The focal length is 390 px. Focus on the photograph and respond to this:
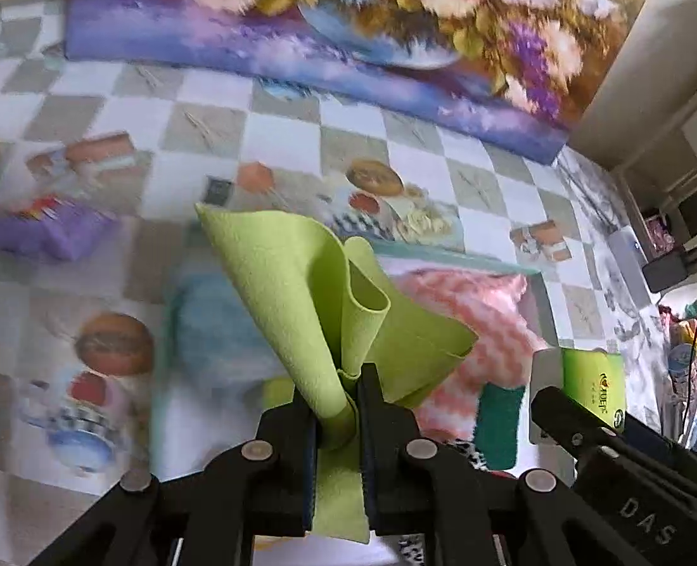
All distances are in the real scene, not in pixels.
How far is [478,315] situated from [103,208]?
0.264m

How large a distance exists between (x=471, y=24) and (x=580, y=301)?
0.311 meters

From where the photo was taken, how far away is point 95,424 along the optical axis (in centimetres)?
17.9

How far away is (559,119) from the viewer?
0.400 metres

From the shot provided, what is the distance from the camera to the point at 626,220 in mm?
511

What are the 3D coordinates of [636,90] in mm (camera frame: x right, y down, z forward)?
(476, -308, 447)

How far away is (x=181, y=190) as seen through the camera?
0.258m

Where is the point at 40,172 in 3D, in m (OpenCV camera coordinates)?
(-0.235, -0.084, 0.219)

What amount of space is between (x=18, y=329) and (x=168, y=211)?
0.134 m

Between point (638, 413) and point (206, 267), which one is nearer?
point (206, 267)

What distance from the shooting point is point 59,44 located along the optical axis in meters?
0.269

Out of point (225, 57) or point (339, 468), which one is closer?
point (339, 468)

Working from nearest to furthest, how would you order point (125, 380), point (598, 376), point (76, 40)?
point (598, 376), point (125, 380), point (76, 40)

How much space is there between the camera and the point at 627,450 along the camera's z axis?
4.15 inches

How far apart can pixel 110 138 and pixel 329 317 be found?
260mm

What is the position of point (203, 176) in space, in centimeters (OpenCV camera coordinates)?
(-10.8, -7.9, 26.8)

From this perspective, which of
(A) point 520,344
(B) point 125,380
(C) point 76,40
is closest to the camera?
(B) point 125,380

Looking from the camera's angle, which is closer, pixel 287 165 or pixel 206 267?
pixel 206 267

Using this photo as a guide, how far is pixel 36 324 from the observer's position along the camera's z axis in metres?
0.184

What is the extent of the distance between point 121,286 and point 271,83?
23.8 centimetres

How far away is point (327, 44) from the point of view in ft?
1.034

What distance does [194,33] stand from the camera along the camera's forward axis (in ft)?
0.928

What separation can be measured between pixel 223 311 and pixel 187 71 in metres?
0.252
